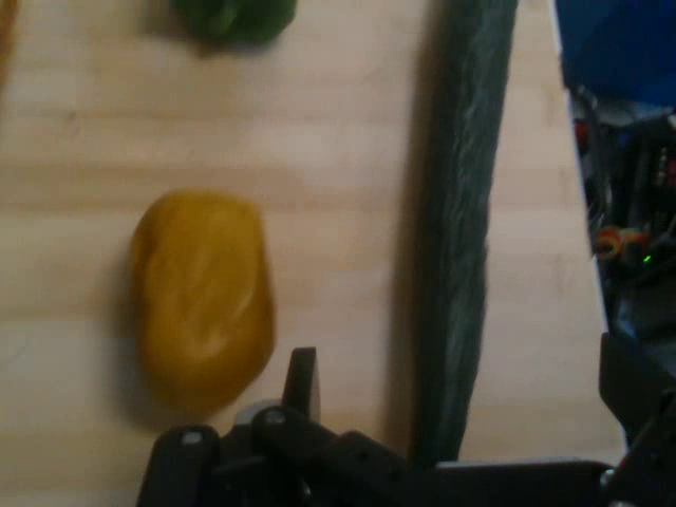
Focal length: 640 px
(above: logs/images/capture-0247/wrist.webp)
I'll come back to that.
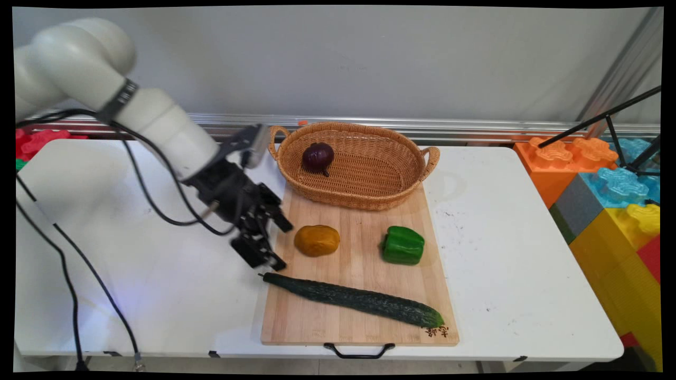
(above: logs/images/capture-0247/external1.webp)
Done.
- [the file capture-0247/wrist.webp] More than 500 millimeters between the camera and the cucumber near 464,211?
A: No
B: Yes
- A
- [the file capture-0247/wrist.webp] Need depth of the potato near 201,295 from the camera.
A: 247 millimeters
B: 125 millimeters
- A
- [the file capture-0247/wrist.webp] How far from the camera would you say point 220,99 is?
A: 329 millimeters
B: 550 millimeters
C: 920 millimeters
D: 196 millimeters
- A
